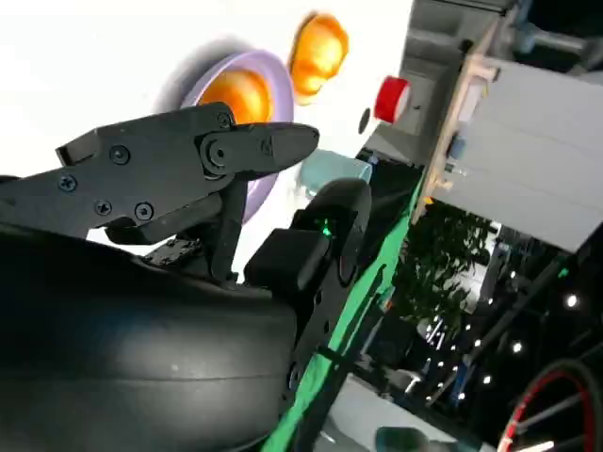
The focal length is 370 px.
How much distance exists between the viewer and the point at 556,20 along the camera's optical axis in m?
2.04

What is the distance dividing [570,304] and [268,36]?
17.555ft

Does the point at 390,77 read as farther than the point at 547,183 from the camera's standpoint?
No

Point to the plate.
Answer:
[268,75]

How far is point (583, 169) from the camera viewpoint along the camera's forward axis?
2.17 meters

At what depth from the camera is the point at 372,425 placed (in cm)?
150.7

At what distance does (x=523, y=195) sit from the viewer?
247.7 cm

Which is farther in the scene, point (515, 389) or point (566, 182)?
point (515, 389)

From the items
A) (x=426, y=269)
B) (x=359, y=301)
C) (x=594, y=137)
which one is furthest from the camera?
(x=426, y=269)

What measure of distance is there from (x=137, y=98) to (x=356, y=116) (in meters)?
0.53

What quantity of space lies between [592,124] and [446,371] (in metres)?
3.98

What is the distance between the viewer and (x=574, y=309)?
437.6cm

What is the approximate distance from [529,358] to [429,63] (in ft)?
14.12

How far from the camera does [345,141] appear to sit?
2.421ft

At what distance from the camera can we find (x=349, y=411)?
5.059 feet

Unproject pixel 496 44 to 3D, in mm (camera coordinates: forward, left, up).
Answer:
(2089, -1111, 1058)

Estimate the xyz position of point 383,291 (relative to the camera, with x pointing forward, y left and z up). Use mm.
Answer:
(1548, -345, -261)

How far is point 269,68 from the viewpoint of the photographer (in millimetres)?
368
